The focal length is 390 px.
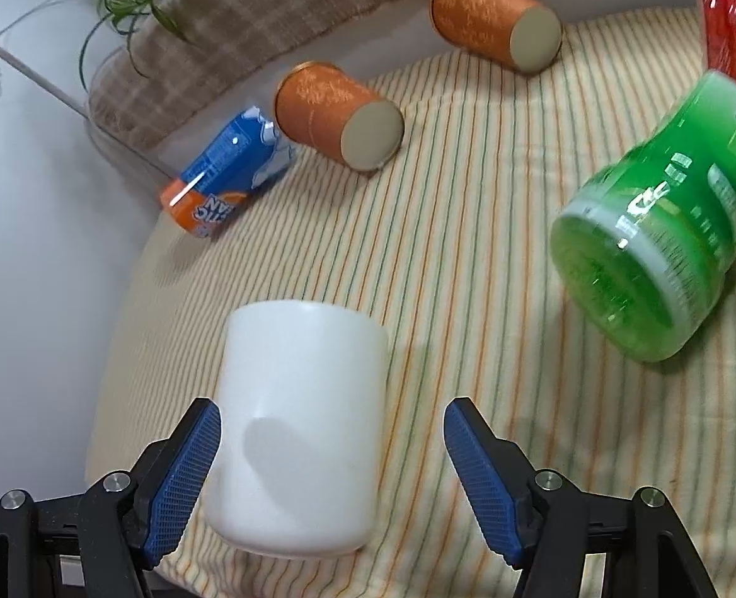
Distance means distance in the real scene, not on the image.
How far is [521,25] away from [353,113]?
127mm

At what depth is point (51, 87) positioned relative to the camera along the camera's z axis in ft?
1.147

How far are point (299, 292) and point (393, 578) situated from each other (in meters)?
0.178

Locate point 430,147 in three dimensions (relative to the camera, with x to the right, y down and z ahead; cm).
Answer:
(4.3, -10.1, 24.4)

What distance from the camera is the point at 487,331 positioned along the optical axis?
0.172 m

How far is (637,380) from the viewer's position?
0.125m

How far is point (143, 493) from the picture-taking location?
63mm

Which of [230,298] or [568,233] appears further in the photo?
[230,298]

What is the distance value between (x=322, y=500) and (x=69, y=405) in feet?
1.528

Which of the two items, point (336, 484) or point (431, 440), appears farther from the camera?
point (431, 440)

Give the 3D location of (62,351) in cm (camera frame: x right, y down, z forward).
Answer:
(-39.6, 6.9, 38.6)

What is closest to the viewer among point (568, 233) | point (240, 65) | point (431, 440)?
point (568, 233)

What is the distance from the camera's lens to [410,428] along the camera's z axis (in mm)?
170

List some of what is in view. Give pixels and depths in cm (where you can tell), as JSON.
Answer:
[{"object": "white cup", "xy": [299, 425], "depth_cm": 12.6}, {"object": "green bottle", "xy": [668, 236]}, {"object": "striped cloth", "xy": [466, 287], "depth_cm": 18.7}]

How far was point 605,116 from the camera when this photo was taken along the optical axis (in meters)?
0.179

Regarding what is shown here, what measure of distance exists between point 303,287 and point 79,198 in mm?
413

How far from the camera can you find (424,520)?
14.6cm

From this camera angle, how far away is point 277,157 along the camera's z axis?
31.2 cm
